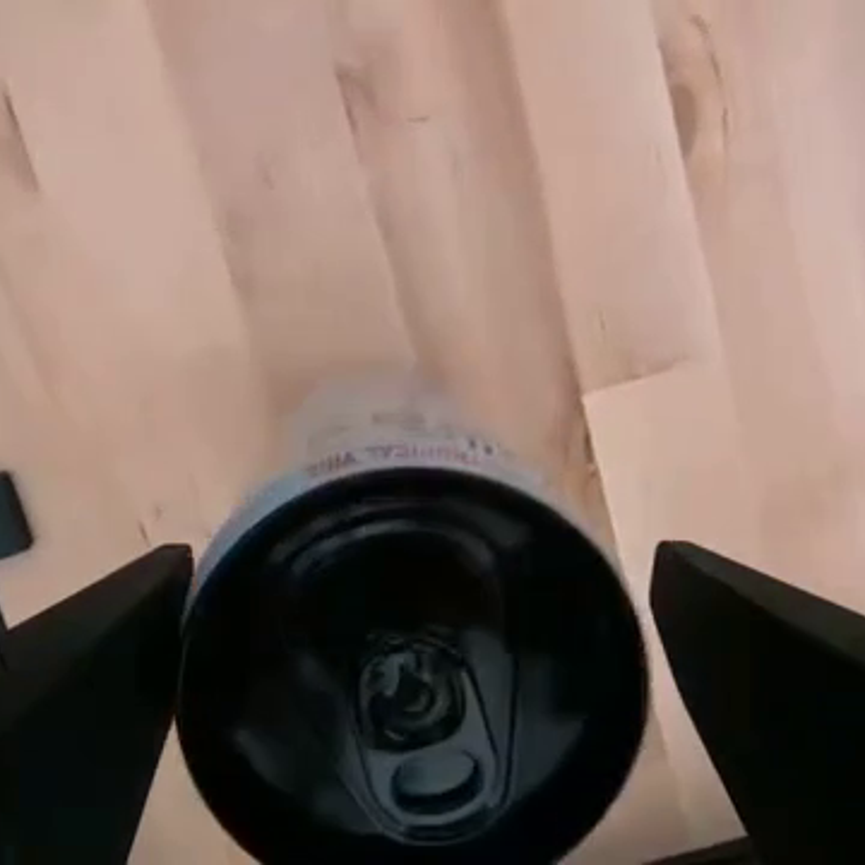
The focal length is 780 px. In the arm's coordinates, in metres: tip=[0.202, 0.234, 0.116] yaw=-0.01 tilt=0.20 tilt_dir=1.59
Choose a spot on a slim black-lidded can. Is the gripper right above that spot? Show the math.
Slim black-lidded can: at (416, 681)
Where the gripper would land: (433, 569)
Offset right in the image ≈ -0.004 m
Offset up in the image ≈ -0.006 m
Image right, in the arm's axes = (cos(yaw), sin(yaw)) = (cos(-0.01), sin(-0.01)) = (1.000, -0.010)
Image up, in the arm's axes = (-sin(yaw), cos(yaw)) = (0.010, 1.000)
Move = offset right × image right + offset up × image up = -0.004 × (1.000, -0.010) + (-0.006) × (0.010, 1.000) = (-0.004, -0.006) m
Goal = tip + move = (0.202, 0.234) + (-0.004, -0.006) = (0.198, 0.228) m
Length of the move = √((-0.004)² + (-0.006)²) = 0.007 m
Lined up (within 0.02 m)? 0.007 < 0.02, so yes
